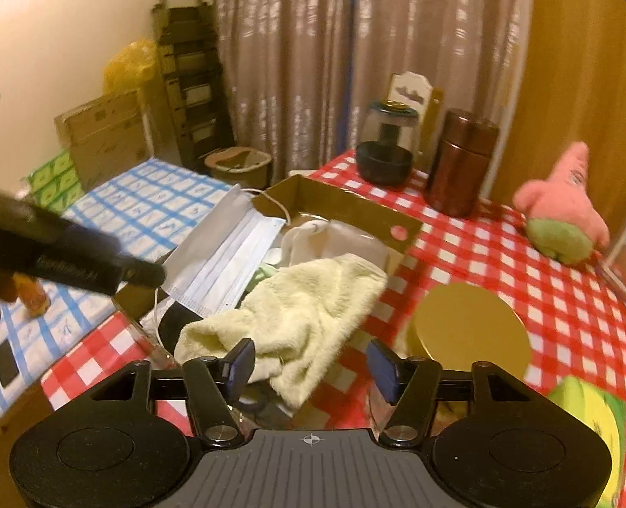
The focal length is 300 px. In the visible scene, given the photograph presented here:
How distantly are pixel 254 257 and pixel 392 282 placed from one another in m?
0.18

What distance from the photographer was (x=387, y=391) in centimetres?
9.3

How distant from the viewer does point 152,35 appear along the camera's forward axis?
4.529 feet

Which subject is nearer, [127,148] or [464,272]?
[464,272]

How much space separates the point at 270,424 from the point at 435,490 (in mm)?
221

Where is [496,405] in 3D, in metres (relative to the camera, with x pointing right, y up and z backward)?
(0.045, -0.036, -0.059)

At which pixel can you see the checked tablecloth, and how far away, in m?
[496,255], 0.457 m

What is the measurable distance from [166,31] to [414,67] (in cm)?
150.7

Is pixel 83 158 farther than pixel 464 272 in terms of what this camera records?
Yes

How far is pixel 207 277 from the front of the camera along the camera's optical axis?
322mm

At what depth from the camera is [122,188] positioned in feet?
3.78

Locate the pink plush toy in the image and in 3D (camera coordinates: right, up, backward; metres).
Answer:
[562,209], at (0.440, 0.086, -0.406)

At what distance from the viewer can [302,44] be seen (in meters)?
1.44

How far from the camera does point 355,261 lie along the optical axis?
28.2 cm

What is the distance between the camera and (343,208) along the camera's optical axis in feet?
1.51

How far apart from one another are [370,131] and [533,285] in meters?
0.41

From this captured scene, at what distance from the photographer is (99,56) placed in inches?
45.63

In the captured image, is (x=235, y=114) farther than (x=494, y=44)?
Yes

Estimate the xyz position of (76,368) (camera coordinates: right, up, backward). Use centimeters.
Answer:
(-26.7, -12.4, -25.2)
